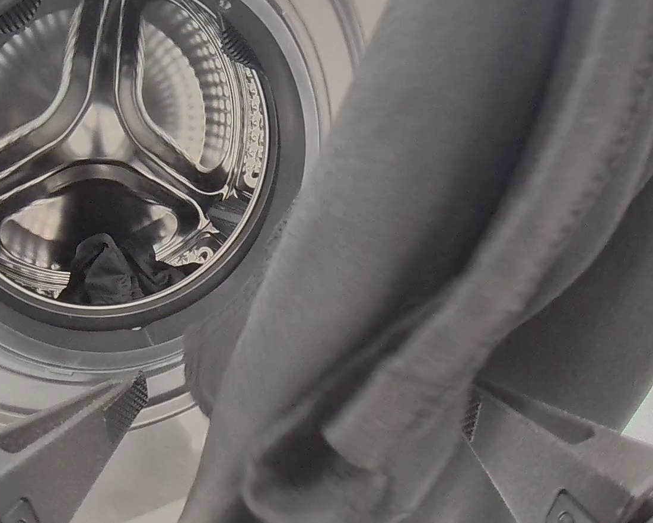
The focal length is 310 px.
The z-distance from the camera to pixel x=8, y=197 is 28 cm.
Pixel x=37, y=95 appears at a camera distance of 25 cm.
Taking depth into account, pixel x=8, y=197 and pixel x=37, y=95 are 15 cm apart.
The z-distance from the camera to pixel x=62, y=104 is 28 cm.
